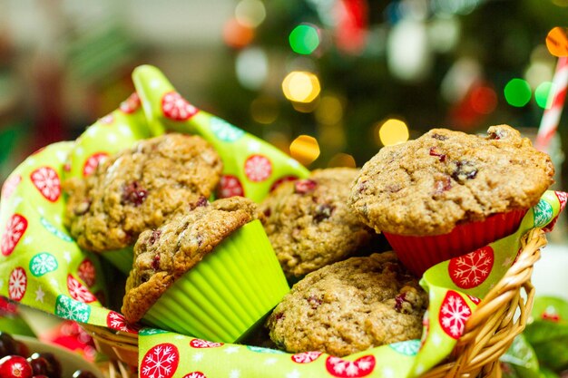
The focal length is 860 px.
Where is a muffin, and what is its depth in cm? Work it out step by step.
Pixel: (451, 192)
Edges: (358, 214), (553, 167)
Size in pixels = sqrt((553 - 358)**2 + (214 - 167)**2) = 201 px
Physical size ~ 8.4 cm
Depth = focal length * physical size / size in pixels = 860 * 8.4 / 201 = 35.9 cm
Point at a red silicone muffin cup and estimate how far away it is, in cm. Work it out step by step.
Pixel: (452, 240)
Edges: (399, 256), (526, 211)
Size in pixels = sqrt((526 - 399)**2 + (256 - 211)**2) = 135 px
Physical size ~ 5.7 cm
Depth = focal length * physical size / size in pixels = 860 * 5.7 / 135 = 36.3 cm
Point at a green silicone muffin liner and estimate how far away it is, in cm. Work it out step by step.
Pixel: (223, 289)
Edges: (167, 329), (274, 255)
Size in pixels = sqrt((274 - 167)**2 + (329 - 255)**2) = 130 px
Physical size ~ 5.8 cm
Depth = focal length * physical size / size in pixels = 860 * 5.8 / 130 = 38.4 cm
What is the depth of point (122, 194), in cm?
42.3
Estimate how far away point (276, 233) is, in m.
0.43
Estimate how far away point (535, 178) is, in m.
0.35
